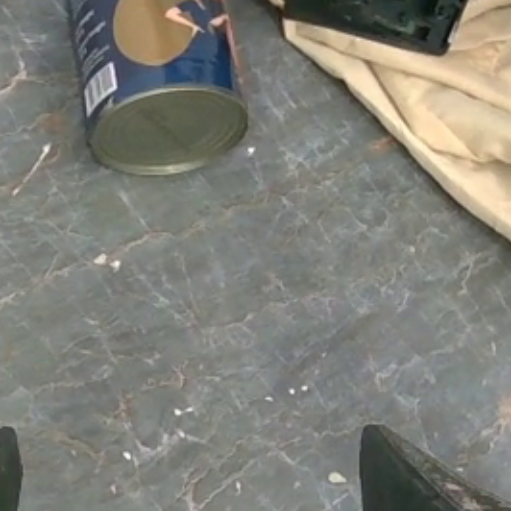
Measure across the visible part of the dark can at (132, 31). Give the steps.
Physical size ≈ 6.9 cm
Opposite edges: (73, 42), (227, 14)
Size in pixels = √((227 - 73)² + (42 - 14)²) = 157 px
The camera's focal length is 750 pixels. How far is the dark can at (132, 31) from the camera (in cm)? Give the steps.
Distance = focal length · physical size / size in pixels = 750 · 6.9 / 157 = 33.0 cm
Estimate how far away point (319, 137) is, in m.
0.422
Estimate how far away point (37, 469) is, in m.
0.309
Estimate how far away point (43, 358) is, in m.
0.324
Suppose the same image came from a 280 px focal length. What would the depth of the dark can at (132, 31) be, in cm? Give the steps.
Distance = focal length · physical size / size in pixels = 280 · 6.9 / 157 = 12.3 cm
